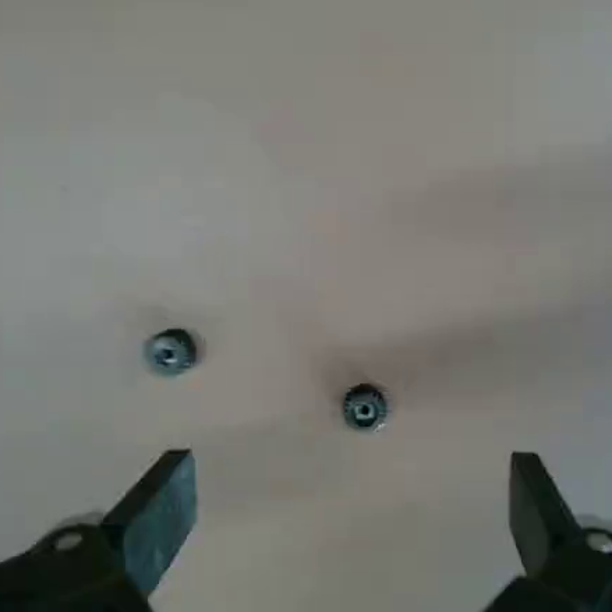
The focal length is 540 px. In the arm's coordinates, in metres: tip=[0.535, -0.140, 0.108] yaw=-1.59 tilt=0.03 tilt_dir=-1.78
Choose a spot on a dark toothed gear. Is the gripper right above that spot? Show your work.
Dark toothed gear: pixel (364, 406)
Spot straight below the gripper: (364, 359)
Offset right in the picture ~ 0.000 m
Offset up in the picture ~ -0.022 m
Picture right, in the arm's axes = (cos(yaw), sin(yaw)) = (cos(-1.59), sin(-1.59)) = (-0.019, -1.000)
Picture up, in the arm's axes = (-sin(yaw), cos(yaw)) = (1.000, -0.019)
Move = offset right * picture right + offset up * picture up = 0.000 * (-0.019, -1.000) + (-0.022) * (1.000, -0.019) = (-0.022, 0.000) m
New position = tip + move = (0.535, -0.140) + (-0.022, 0.000) = (0.513, -0.140) m
Length of the move = sqrt((-0.022)**2 + 0.000**2) = 0.022 m
Lined up (within 0.02 m)? 0.022 >= 0.02, so no
